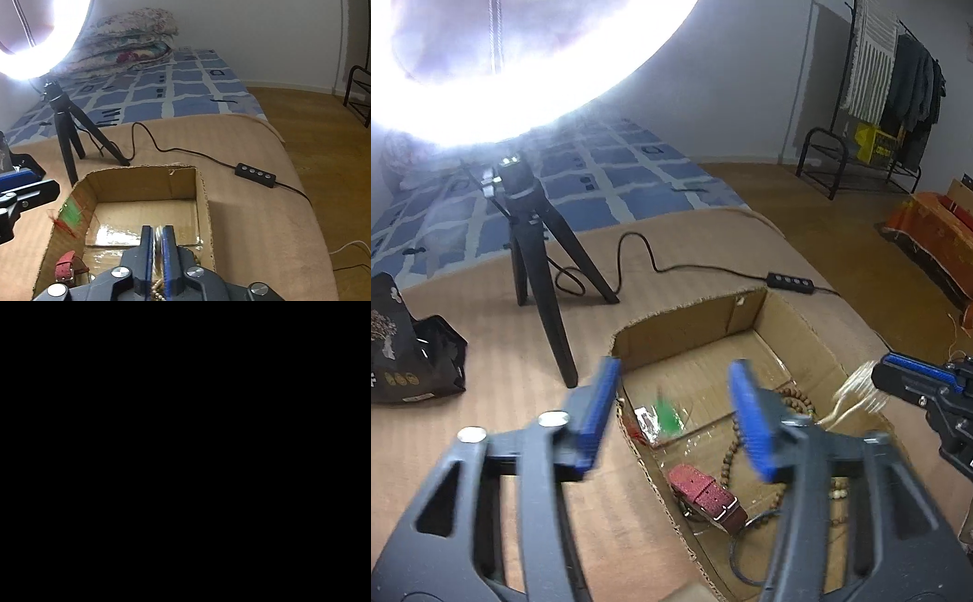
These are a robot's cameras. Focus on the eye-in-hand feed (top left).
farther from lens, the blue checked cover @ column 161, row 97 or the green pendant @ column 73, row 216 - The blue checked cover.
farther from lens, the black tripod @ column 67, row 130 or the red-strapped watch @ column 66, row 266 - The black tripod.
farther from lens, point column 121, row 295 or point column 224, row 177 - Point column 224, row 177.
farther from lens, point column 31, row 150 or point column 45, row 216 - Point column 31, row 150.
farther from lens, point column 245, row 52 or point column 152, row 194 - Point column 245, row 52.
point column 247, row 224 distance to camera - 26 centimetres.
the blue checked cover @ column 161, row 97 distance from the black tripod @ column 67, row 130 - 41 centimetres.
